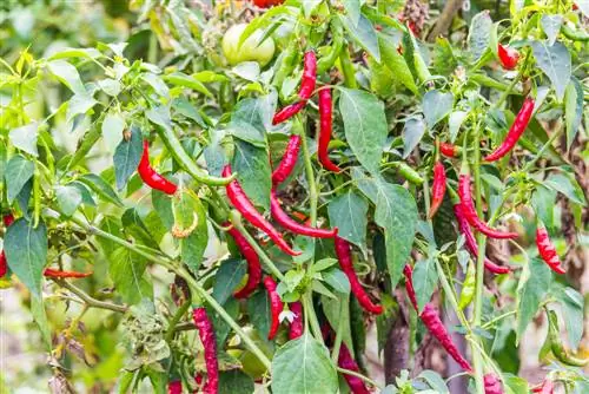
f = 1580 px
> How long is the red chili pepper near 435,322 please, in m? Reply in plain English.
Measured end to end, the red chili pepper near 435,322 is approximately 0.11m.
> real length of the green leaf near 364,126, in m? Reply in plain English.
The physical length of the green leaf near 364,126 comes to roughly 0.07m.
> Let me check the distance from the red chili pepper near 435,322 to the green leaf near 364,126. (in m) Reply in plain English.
A straight line from the red chili pepper near 435,322 to the green leaf near 364,126 would be 0.22m long.
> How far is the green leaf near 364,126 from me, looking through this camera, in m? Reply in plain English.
The depth of the green leaf near 364,126 is 1.37m.
